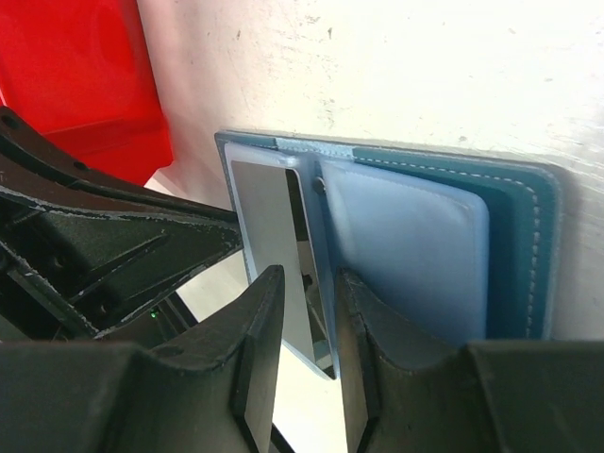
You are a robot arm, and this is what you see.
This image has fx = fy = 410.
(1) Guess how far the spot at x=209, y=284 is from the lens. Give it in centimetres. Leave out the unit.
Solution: 31.4
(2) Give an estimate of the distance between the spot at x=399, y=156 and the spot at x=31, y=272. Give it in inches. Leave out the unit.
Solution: 6.0
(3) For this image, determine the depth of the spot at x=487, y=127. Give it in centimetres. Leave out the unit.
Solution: 8.8
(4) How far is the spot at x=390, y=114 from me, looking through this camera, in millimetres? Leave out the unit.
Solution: 110
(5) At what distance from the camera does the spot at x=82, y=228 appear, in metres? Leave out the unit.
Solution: 0.177
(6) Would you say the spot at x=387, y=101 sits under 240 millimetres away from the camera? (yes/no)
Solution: yes
